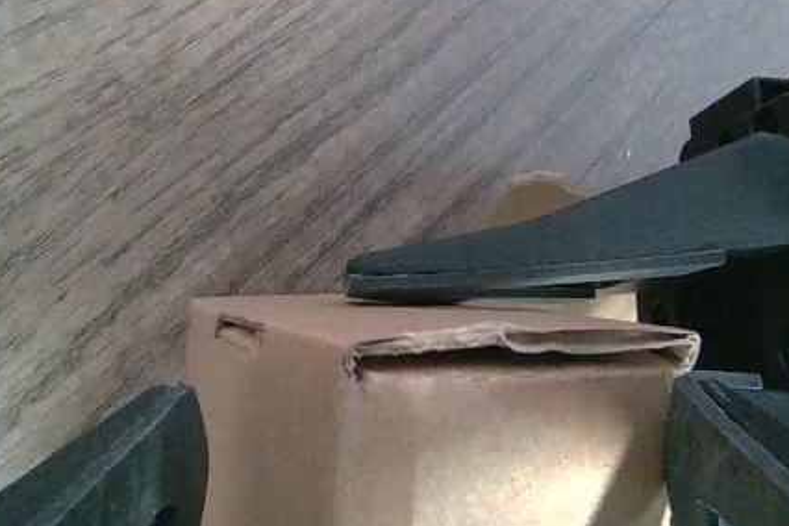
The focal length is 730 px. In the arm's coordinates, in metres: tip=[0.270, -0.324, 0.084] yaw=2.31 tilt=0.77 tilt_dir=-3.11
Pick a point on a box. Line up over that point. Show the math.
Box: pixel (465, 452)
Spot straight below the gripper: (434, 426)
Offset right in the image ≈ -0.001 m
Offset up in the image ≈ -0.001 m
Image right, in the arm's axes = (cos(yaw), sin(yaw)) = (cos(2.31), sin(2.31)) = (-0.674, 0.739)
Image up, in the arm's axes = (-sin(yaw), cos(yaw)) = (-0.739, -0.674)
Move = offset right × image right + offset up × image up = -0.001 × (-0.674, 0.739) + (-0.001) × (-0.739, -0.674) = (0.001, 0.000) m
New position = tip + move = (0.270, -0.324) + (0.001, 0.000) = (0.271, -0.324) m
Length of the move = √(0.001² + 0.000²) = 0.001 m
Lined up before moving (within 0.02 m)? 0.001 < 0.02, so yes
